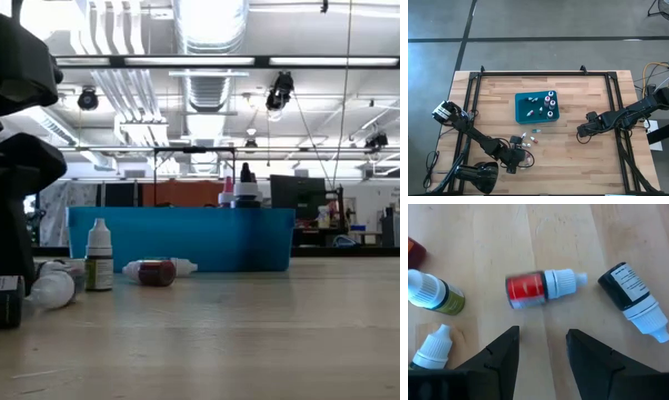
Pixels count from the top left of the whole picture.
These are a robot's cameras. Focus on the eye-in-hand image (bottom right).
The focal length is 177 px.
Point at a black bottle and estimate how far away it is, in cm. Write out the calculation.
Pixel: (631, 297)
Endpoints: (610, 269), (667, 341)
Apparent size = sqrt((667 - 610)^2 + (341 - 269)^2) = 92 px
Real size ≈ 5.2 cm
Depth = focal length * real size / apparent size = 177 * 5.2 / 92 = 10.0 cm
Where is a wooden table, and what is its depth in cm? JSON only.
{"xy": [489, 237], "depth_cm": 13.7}
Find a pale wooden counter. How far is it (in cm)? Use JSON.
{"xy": [571, 226], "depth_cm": 13.5}
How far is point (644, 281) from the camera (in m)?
0.121
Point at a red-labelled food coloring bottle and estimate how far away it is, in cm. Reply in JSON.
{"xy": [540, 288], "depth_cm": 10.3}
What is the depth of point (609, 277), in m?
0.102
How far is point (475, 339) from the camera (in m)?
0.120
